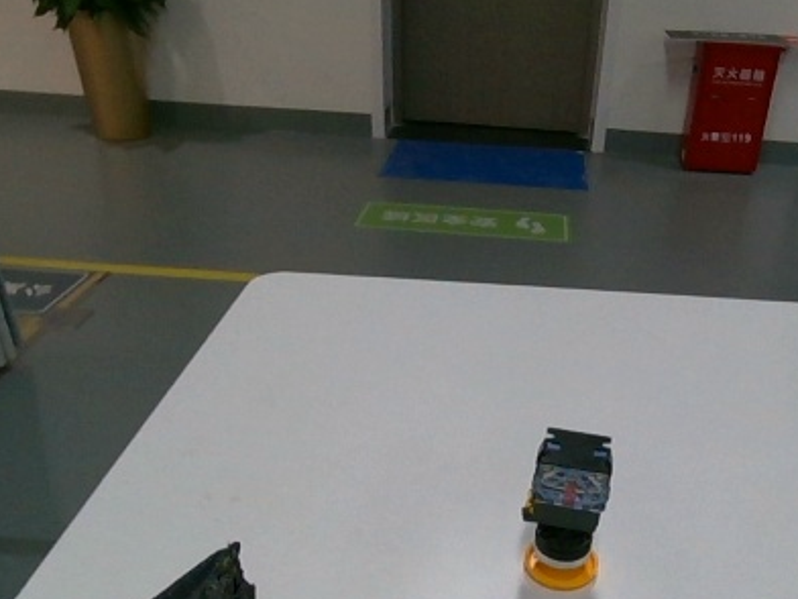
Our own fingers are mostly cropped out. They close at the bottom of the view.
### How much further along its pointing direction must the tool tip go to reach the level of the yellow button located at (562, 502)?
0.215 m

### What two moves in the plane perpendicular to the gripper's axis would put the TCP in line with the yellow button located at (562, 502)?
0.019 m to the right; 0.146 m down

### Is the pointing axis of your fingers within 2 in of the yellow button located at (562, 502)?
No

